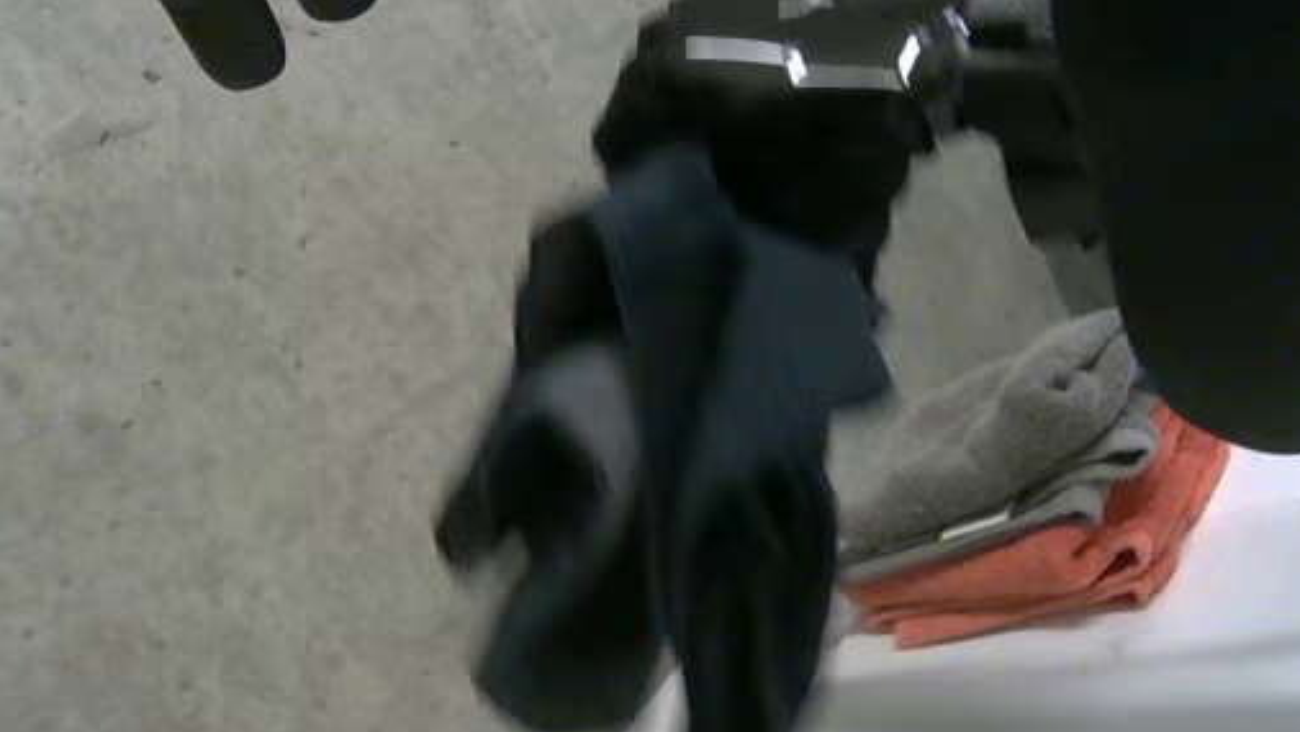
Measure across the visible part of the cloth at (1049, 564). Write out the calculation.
Physical size ≈ 22.1 cm
Edges: (908, 646), (1224, 465)
Apparent size = √((1224 - 908)² + (646 - 465)²) = 364 px
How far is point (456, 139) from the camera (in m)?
0.871
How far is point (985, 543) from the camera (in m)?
0.581
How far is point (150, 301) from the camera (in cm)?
64.8
